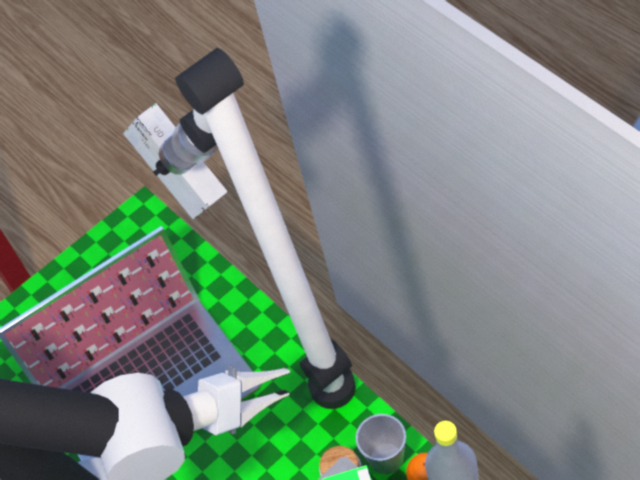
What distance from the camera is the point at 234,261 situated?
3.567 meters

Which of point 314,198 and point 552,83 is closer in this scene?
point 552,83

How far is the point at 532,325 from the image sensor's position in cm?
251.6

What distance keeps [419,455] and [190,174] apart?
1.882ft

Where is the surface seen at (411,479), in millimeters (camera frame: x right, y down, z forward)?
(144, 378, 2146)

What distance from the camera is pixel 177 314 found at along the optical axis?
94.84 inches

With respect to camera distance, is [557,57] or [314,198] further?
[557,57]

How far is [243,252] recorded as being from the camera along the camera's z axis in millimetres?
3578

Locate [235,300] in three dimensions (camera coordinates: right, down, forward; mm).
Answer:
(-151, 108, 2421)

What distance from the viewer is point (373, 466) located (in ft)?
7.138

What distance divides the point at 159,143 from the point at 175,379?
1.453 ft

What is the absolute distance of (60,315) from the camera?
2.263 metres

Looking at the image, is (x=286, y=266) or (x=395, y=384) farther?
(x=395, y=384)

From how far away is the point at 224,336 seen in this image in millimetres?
2371

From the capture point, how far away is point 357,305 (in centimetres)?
331.9

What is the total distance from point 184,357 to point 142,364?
0.075m

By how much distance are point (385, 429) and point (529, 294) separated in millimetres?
413
